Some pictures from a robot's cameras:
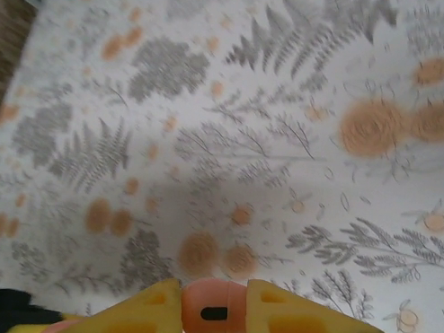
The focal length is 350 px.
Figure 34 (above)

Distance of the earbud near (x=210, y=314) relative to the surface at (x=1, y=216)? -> 0.529 m
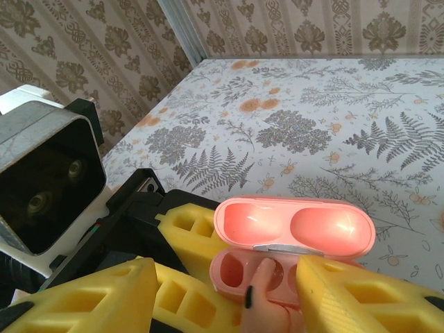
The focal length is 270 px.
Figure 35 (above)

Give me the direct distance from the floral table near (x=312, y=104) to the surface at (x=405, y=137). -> 0.155 m
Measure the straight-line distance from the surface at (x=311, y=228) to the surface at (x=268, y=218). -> 0.017 m
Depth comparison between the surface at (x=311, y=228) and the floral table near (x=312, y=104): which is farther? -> the floral table near (x=312, y=104)
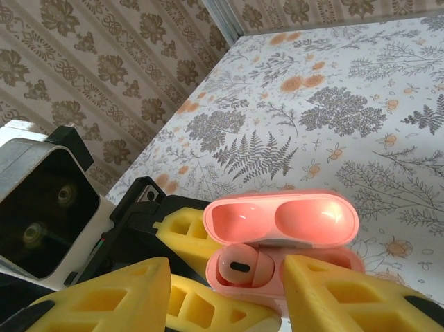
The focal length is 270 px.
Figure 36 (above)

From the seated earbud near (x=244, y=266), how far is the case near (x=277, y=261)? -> 0.013 m
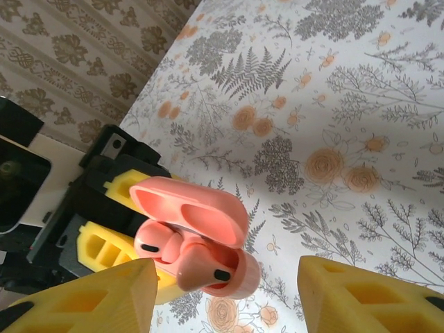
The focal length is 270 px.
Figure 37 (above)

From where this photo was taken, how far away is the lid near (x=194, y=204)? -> 0.101 m
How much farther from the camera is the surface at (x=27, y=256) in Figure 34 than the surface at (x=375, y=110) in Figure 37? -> 0.156 m
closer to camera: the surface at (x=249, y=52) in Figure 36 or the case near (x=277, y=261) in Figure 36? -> the case near (x=277, y=261) in Figure 36
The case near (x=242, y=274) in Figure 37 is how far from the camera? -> 0.102 m
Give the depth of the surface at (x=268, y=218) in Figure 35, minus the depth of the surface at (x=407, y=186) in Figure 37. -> -0.128 m
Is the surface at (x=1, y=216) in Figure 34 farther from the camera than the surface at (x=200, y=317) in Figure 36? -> yes
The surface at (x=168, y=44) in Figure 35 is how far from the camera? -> 0.751 m
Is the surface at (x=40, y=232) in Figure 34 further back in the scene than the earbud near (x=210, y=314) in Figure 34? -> yes
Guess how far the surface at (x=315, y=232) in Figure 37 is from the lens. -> 0.269 m
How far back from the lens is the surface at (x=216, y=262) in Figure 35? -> 0.110 m
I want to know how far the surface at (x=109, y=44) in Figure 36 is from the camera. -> 0.601 m
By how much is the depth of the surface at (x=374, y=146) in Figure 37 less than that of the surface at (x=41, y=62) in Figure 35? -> 0.291 m
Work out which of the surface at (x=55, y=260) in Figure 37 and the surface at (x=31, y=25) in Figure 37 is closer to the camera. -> the surface at (x=55, y=260) in Figure 37
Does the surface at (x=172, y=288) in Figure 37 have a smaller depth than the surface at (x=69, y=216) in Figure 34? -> yes
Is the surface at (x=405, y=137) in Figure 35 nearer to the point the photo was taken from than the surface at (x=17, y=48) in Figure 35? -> yes
